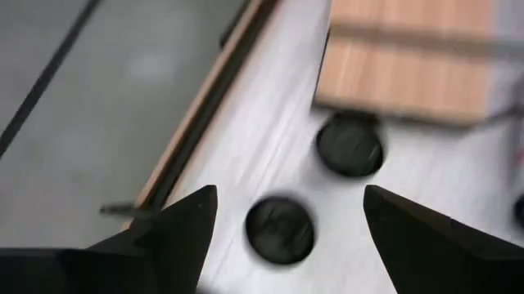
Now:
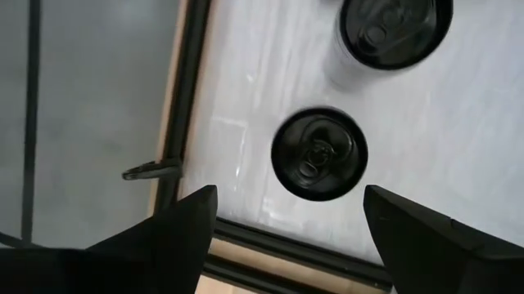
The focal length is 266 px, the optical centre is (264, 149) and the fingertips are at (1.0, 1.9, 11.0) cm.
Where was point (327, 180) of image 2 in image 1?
[283, 250]
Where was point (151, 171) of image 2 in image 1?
[129, 212]
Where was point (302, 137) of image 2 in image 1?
[271, 214]
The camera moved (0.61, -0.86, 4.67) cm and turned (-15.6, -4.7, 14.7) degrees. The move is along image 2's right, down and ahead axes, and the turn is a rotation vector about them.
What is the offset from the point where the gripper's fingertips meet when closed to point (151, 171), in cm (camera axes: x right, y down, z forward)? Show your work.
Match in image 1: (129, 212)
Lens distortion: small
Without the rotation = (129, 212) rotated by (15.6, 4.7, -14.7) degrees = (170, 165)
Disparity in x = 170 - 151 = 19 px
Pixels from centre = 170 - 264 = -94 px
Depth = (focal length * move right - pixels from centre * move ahead) / disparity = (266 * 0.61 - (-94) * 4.67) / 19 = (162.26 - (-438.98)) / 19 = 601.24 / 19 = 31.6 cm
Right of the camera = (x - centre x) * depth / focal length = (151 - 264) * 31.6 / 266 = -13.4 cm
Down from the camera = (y - centre y) * depth / focal length = (171 - 149) * 31.6 / 266 = 2.6 cm
From the fingertips = (right, down, depth) - fingertips = (-13.4, 2.6, 31.6) - (1.0, 1.9, 11.0) = (-14.4, 0.7, 20.6) cm
Between the fingers? no
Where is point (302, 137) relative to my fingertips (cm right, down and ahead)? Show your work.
Match in image 1: (271, 214)
Lens distortion: small
Without the rotation = (271, 214) rotated by (15.6, 4.7, -14.7) degrees = (299, 135)
Disparity in x = 299 - 302 = -3 px, too small to triangulate
Depth by eye: about 15.8 cm
Right of the camera = (x - centre x) * depth / focal length = (302 - 264) * 15.8 / 266 = 2.3 cm
Down from the camera = (y - centre y) * depth / focal length = (137 - 149) * 15.8 / 266 = -0.7 cm
From the fingertips = (right, down, depth) - fingertips = (2.3, -0.7, 15.8) - (1.0, 1.9, 11.0) = (1.3, -2.6, 4.8) cm
Between the fingers? no
